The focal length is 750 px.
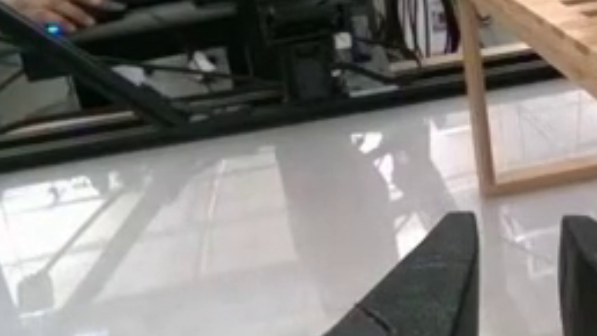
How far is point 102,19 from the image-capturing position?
1.339 meters

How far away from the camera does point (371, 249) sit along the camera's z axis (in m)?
0.531

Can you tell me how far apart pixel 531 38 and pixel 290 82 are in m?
0.501

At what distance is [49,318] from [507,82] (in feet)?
1.680

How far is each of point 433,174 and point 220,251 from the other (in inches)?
7.21

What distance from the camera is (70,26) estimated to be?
1299 millimetres

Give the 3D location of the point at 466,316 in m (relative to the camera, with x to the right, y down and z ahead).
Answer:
(0.018, 0.016, 0.078)

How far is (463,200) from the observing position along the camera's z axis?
0.574m

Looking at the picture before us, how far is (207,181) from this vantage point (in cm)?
71.7

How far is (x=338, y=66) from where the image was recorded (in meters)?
0.812

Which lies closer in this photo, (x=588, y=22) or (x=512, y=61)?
(x=588, y=22)

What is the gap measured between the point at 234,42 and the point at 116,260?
809 mm

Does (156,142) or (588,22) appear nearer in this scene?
(588,22)

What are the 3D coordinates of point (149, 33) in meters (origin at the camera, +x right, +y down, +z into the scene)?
(-0.243, -0.228, 1.321)

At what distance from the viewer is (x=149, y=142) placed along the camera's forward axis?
2.756 feet

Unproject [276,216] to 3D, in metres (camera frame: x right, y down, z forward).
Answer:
(-0.014, 0.038, 0.618)

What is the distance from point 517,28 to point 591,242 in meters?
0.263

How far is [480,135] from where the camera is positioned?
1.776 ft

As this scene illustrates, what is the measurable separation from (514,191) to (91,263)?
0.325 metres

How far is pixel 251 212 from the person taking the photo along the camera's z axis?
0.633 meters
